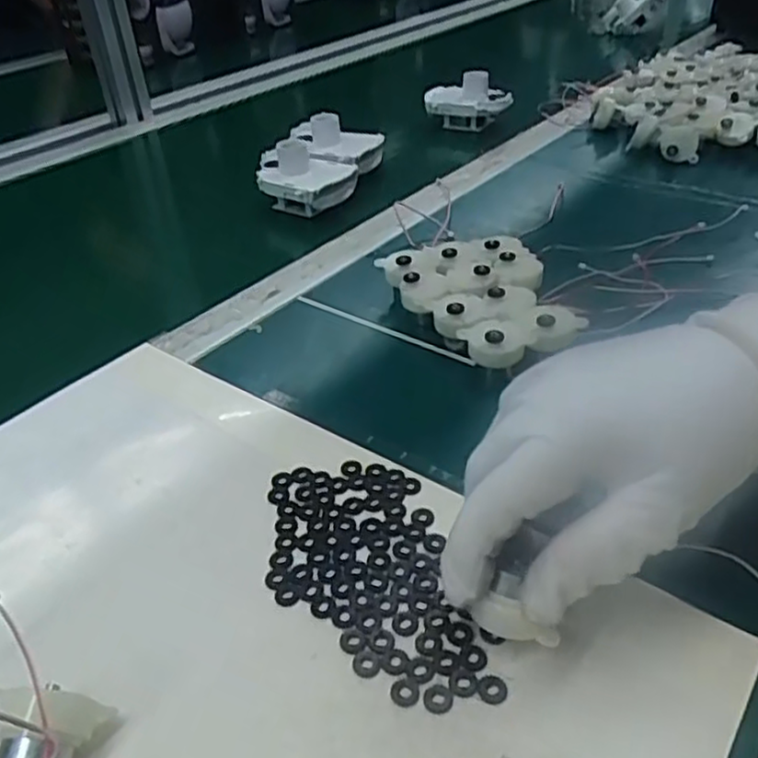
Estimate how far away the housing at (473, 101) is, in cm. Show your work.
Edges: (423, 101), (513, 101)
Real size ~ 10.1 cm
Apparent size = 513 - 423 = 90 px
Focal length ~ 710 px
Depth = focal length * real size / apparent size = 710 * 10.1 / 90 = 79.7 cm
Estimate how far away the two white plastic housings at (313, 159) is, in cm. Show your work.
Edges: (280, 211), (377, 133)
Real size ~ 11.5 cm
Apparent size = sqrt((377 - 280)**2 + (211 - 133)**2) = 124 px
Depth = focal length * real size / apparent size = 710 * 11.5 / 124 = 65.8 cm
